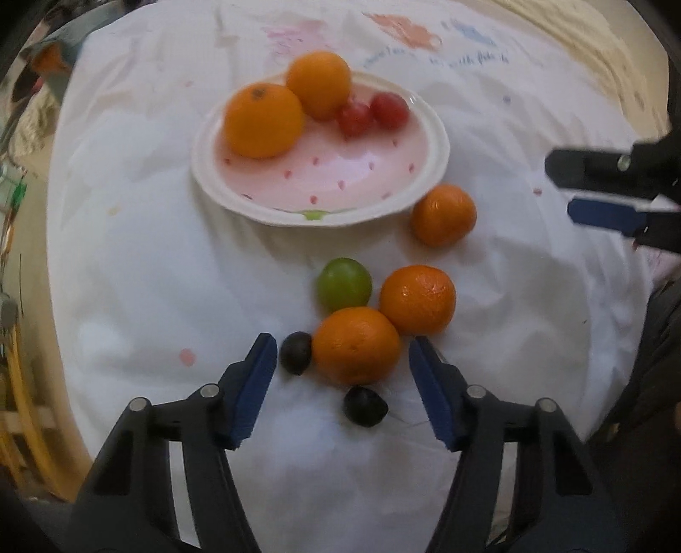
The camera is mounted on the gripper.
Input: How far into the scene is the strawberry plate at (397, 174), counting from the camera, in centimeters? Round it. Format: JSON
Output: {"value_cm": 18}
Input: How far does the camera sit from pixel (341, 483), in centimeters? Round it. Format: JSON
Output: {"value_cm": 11}
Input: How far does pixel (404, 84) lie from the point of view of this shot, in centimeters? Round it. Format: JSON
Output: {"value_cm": 21}
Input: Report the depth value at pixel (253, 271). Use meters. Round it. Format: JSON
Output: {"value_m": 0.15}
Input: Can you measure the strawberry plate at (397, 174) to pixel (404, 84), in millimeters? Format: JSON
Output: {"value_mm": 126}
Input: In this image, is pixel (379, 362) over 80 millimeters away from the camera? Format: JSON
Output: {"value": true}
